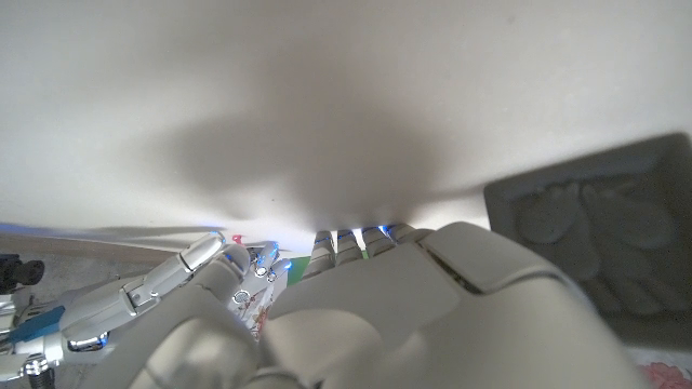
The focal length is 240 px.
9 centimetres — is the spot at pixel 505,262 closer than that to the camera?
Yep.
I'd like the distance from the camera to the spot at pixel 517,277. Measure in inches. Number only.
2.1
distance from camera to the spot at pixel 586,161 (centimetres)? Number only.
6.5
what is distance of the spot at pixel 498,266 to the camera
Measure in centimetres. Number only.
5.7
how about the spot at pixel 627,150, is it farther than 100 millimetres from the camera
Nope.
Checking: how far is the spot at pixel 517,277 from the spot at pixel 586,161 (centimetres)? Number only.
3.9
